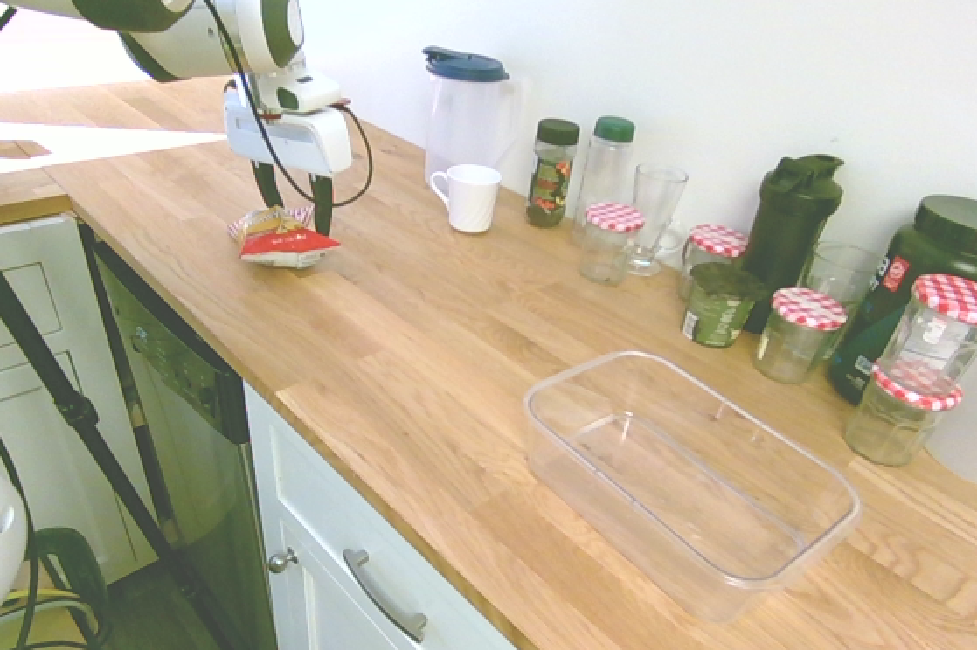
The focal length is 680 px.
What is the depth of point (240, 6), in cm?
67.4
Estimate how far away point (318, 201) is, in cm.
88.7
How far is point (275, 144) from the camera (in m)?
0.868
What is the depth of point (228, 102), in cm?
87.9
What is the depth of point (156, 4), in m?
0.356
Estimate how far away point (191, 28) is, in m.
0.679
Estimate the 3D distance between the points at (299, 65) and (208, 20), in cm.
14.5
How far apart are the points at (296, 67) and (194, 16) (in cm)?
14.7
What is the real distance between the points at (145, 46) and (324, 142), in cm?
20.6
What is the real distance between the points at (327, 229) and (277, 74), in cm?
20.3
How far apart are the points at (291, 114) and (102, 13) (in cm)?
47.9
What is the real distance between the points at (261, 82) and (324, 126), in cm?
8.7
